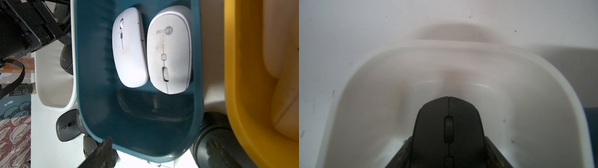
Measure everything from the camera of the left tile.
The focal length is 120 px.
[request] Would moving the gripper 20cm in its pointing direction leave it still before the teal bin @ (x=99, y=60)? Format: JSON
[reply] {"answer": false}
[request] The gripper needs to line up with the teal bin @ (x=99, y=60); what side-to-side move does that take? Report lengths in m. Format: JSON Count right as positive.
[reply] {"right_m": -0.094}
